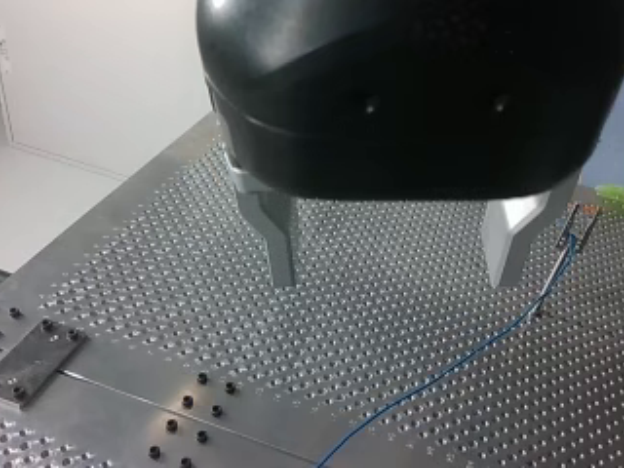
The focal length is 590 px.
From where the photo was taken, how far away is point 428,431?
0.58m

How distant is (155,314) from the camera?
664 mm

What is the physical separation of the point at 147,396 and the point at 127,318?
0.11m

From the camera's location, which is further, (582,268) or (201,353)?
(582,268)

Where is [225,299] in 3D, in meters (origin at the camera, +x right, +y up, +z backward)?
(-0.101, -0.077, -0.697)

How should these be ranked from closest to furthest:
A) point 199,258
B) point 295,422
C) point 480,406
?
point 295,422, point 480,406, point 199,258

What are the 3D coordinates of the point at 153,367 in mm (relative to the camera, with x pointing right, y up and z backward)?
(-160, -135, -606)

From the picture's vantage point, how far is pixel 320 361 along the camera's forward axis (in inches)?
25.17

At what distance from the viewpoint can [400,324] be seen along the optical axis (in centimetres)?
70.3

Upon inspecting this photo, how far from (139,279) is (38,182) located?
1.47 m

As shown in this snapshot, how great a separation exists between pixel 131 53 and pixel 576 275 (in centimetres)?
140.9

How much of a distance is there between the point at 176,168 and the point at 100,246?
0.21 metres

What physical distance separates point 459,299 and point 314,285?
189 mm

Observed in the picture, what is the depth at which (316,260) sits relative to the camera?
779 mm

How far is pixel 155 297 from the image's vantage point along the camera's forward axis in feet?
2.25

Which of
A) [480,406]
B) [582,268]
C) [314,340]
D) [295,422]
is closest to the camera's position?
[295,422]

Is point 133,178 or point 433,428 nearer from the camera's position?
point 433,428

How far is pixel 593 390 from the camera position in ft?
2.16

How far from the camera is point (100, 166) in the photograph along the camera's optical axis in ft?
6.71

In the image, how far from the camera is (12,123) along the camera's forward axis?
2.06 m

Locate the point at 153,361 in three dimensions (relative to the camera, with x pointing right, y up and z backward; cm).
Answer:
(-16.1, -13.0, -61.2)

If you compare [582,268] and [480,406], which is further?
[582,268]

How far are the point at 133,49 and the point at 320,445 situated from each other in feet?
4.87
